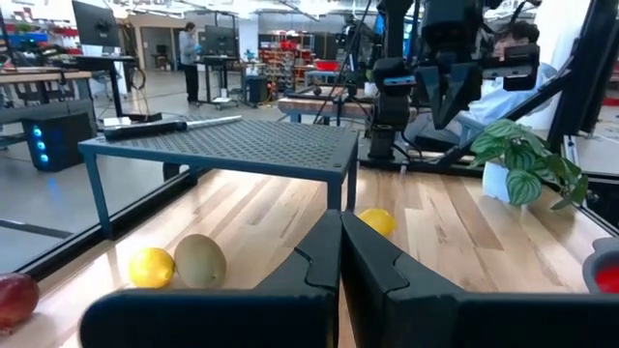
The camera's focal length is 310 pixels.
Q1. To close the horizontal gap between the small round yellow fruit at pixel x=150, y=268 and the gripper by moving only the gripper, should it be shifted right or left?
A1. Left

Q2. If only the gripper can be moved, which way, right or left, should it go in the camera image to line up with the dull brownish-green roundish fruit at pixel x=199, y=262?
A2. Left

